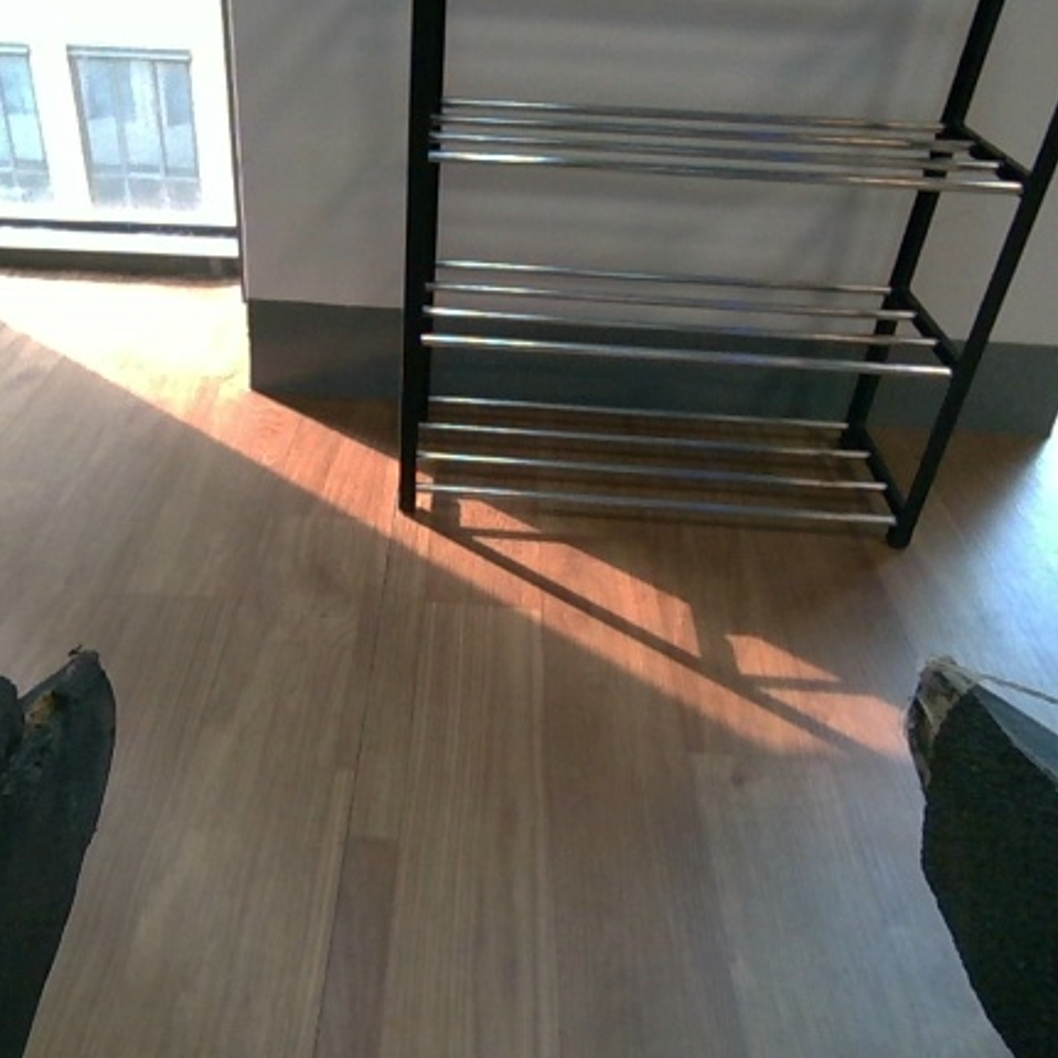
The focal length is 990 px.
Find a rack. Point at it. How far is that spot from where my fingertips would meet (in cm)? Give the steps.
Where the fingertips would meet: pixel (501, 686), depth ≈ 10.2 cm
Rack: pixel (483, 444), depth ≈ 108.8 cm
Forward = object depth − fingertip depth = 108.8 − 10.2 = 98.6 cm
Right of the fingertips ≈ 6.6 cm
Down from the fingertips ≈ -6.1 cm
Total distance = √(forward² + right² + down²) = √(98.6² + 6.6² + (-6.1)²) = 99.0 cm
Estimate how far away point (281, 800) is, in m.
0.692
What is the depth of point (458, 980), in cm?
58.9
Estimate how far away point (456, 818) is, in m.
0.683
